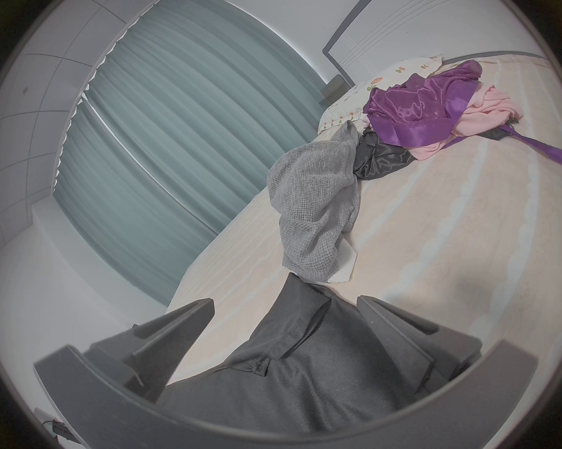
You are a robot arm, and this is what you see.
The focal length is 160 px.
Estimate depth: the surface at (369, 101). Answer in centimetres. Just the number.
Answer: 22.5
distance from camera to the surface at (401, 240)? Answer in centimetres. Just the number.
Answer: 13.8
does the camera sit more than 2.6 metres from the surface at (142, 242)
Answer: no
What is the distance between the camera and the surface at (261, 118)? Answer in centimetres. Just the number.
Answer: 114.8
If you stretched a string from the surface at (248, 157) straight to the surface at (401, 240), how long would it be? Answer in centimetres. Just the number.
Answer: 133.1
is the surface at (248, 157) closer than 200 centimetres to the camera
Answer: yes
